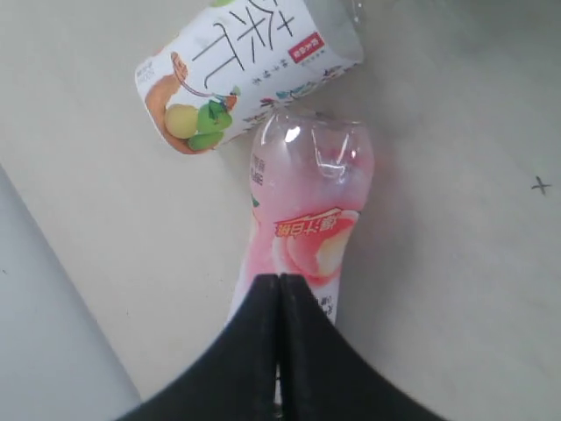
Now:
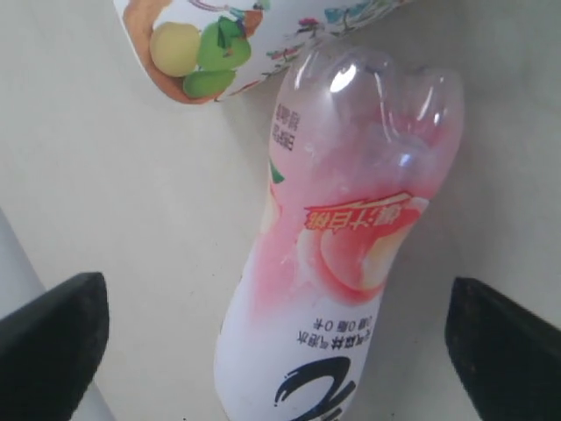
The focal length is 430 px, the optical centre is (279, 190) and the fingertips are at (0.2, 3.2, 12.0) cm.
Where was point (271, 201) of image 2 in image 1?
[253, 219]
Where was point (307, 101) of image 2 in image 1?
[269, 151]
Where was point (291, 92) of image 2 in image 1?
[259, 146]
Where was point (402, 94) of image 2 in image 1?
[328, 142]
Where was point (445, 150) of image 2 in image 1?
[363, 177]
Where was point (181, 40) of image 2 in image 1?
[185, 115]
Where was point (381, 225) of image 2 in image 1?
[325, 230]
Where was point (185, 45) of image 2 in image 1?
[188, 118]
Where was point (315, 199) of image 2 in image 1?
[279, 216]
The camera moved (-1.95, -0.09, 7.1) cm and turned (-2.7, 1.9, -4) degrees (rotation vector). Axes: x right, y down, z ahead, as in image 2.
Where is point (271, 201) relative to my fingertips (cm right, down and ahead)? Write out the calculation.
Match in image 1: (253, 219)
Lens distortion: small
Without the rotation = (253, 219) rotated by (2.7, -1.9, 4) degrees = (237, 196)
Shift in x = 237 - 271 = -34 px
Pixels from centre = 237 - 279 = -42 px
Depth = (focal length * move right - pixels from centre * move ahead) / shift = (430 * (-1.95) - (-42) * 7.1) / (-34) = (-838.5 - (-298.2)) / (-34) = -540.3 / (-34) = 15.9 cm
Right of the camera = (x - centre x) * depth / focal length = (271 - 279) * 15.9 / 430 = -0.3 cm
Down from the camera = (y - centre y) * depth / focal length = (201 - 190) * 15.9 / 430 = 0.4 cm
Offset = (right, down, depth) - fingertips = (-0.3, 0.4, 15.9) - (0.2, 3.2, 12.0) = (-0.5, -2.8, 3.9) cm
Between the fingers? no
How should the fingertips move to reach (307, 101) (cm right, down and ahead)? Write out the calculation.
Match in image 1: (269, 151)
Lens distortion: small
Without the rotation = (269, 151) rotated by (2.7, -1.9, 4) degrees = (258, 129)
Shift in x = 258 - 307 = -49 px
Pixels from centre = 258 - 279 = -21 px
Depth = (focal length * move right - pixels from centre * move ahead) / shift = (430 * (-1.95) - (-21) * 7.1) / (-49) = (-838.5 - (-149.1)) / (-49) = -689.4 / (-49) = 14.1 cm
Right of the camera = (x - centre x) * depth / focal length = (307 - 279) * 14.1 / 430 = 0.9 cm
Down from the camera = (y - centre y) * depth / focal length = (101 - 190) * 14.1 / 430 = -2.9 cm
Offset = (right, down, depth) - fingertips = (0.9, -2.9, 14.1) - (0.2, 3.2, 12.0) = (0.7, -6.1, 2.1) cm
Between the fingers? no
